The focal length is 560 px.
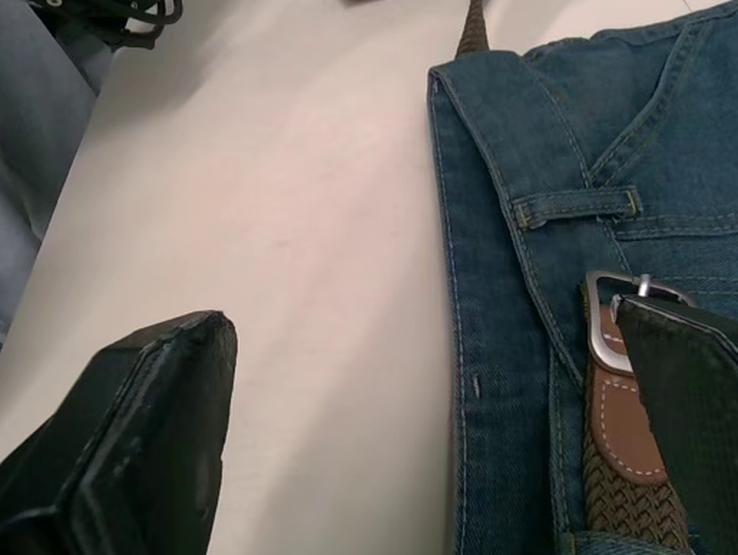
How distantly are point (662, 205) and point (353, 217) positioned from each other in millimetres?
130

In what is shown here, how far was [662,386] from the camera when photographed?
0.084 meters

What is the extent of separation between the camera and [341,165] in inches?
11.11

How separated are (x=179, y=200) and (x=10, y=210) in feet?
0.326

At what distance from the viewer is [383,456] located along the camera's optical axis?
0.627 feet

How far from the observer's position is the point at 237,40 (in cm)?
38.0

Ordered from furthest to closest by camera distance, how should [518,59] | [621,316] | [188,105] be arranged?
[188,105]
[518,59]
[621,316]

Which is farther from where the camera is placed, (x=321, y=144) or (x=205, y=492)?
(x=321, y=144)

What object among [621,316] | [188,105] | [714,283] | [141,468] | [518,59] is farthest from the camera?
[188,105]

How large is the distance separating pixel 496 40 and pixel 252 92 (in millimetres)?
149

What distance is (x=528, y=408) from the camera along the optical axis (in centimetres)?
17.7

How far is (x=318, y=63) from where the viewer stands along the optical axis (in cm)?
34.1

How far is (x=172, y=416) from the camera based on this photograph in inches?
2.71

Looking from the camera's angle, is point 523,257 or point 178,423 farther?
point 523,257

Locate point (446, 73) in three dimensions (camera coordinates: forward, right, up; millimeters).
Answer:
(271, 38, 100)

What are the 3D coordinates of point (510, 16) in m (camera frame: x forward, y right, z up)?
(0.315, 0.081, 0.150)

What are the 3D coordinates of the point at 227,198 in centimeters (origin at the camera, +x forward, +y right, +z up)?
(29.8, -7.5, 4.2)

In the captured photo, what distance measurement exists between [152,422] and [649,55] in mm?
278

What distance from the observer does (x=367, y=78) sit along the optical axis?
1.045 feet

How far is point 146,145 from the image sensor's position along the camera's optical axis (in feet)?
1.149

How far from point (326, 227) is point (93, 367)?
195mm

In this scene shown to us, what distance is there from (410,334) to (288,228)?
3.53 inches

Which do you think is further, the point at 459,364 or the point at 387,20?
the point at 387,20
